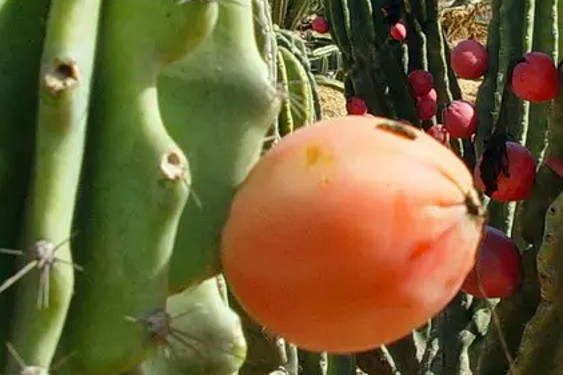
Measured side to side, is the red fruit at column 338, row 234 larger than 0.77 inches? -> Yes
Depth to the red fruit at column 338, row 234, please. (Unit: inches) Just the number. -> 12.9
